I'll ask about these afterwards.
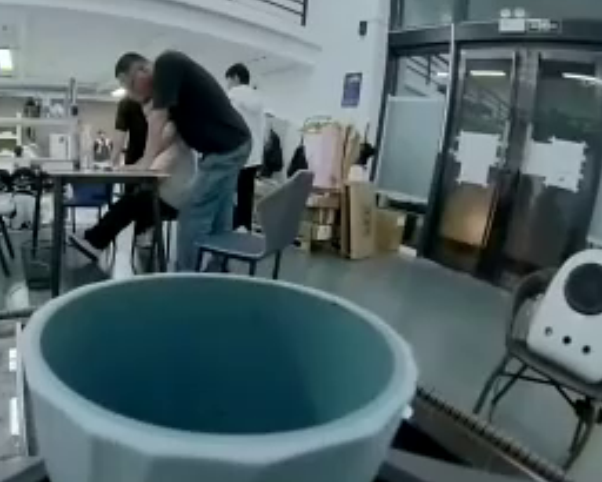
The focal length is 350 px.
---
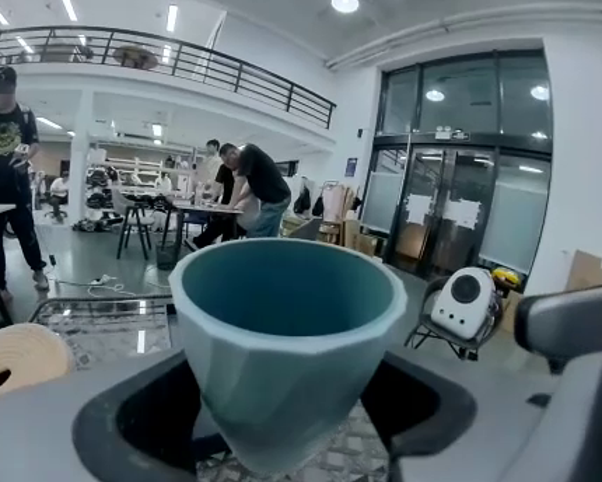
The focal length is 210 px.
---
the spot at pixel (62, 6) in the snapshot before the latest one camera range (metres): 2.77
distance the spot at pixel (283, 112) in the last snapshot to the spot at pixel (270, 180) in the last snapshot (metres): 3.06
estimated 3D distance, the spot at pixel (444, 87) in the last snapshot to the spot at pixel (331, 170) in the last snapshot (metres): 3.14
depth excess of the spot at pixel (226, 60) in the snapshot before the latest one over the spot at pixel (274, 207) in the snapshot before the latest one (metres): 3.40
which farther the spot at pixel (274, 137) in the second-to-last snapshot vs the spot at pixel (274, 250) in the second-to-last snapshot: spot at pixel (274, 137) in the second-to-last snapshot
